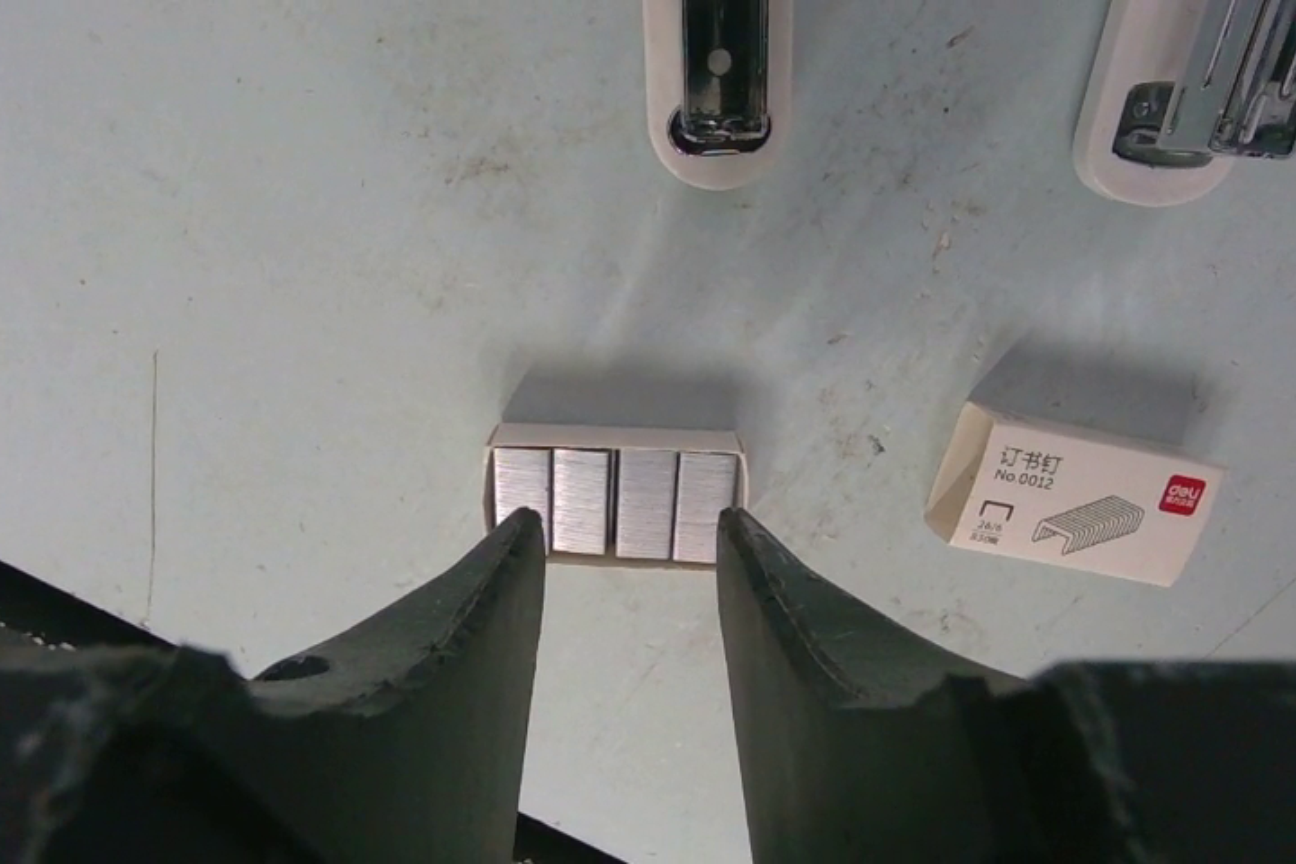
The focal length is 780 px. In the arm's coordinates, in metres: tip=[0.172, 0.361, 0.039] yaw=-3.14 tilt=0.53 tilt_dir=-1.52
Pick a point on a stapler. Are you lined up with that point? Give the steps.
Stapler: pixel (1210, 63)
Where the gripper would land: (631, 474)
Gap right in the picture: about 0.098 m
Gap up in the picture: about 0.081 m
Picture right, in the arm's axes = (cos(yaw), sin(yaw)) = (cos(-3.14), sin(-3.14)) = (-1.000, -0.002)
Picture up, in the arm's axes = (-sin(yaw), cos(yaw)) = (0.002, -1.000)
Move = gap right * picture right + gap up * picture up = 0.098 * (-1.000, -0.002) + 0.081 * (0.002, -1.000) = (-0.098, -0.081) m
Goal = tip + move = (0.172, 0.361) + (-0.098, -0.081) = (0.074, 0.280) m
Distance to move = sqrt((-0.098)^2 + (-0.081)^2) = 0.127 m
Lined up (within 0.02 m)? 0.127 >= 0.02, so no
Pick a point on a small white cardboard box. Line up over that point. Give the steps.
Small white cardboard box: pixel (1061, 495)
Where the gripper would land: (631, 474)
Gap right in the picture: about 0.093 m
Gap up in the picture: about -0.003 m
Picture right, in the arm's axes = (cos(yaw), sin(yaw)) = (cos(-3.14), sin(-3.14)) = (-1.000, -0.002)
Picture up, in the arm's axes = (-sin(yaw), cos(yaw)) = (0.002, -1.000)
Move = gap right * picture right + gap up * picture up = 0.093 * (-1.000, -0.002) + (-0.003) * (0.002, -1.000) = (-0.093, 0.003) m
Goal = tip + move = (0.172, 0.361) + (-0.093, 0.003) = (0.079, 0.364) m
Distance to move = sqrt((-0.093)^2 + 0.003^2) = 0.093 m
Lined up already (within 0.02 m)? 0.093 >= 0.02, so no
